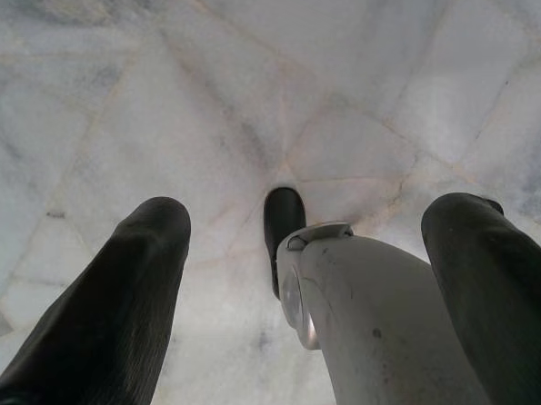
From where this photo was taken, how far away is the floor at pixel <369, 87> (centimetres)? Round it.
The camera is 58 cm from the floor at pixel <369, 87>.

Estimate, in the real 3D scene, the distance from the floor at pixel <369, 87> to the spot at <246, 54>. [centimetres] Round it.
Straight line: 20 cm.

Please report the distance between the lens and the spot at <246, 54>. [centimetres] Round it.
About 57 cm from the camera.

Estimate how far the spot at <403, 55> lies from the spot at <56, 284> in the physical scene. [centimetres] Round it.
67 cm or so.

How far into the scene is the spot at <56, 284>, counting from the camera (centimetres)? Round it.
62 cm or so.

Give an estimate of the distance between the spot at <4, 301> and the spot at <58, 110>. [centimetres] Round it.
roughly 33 cm

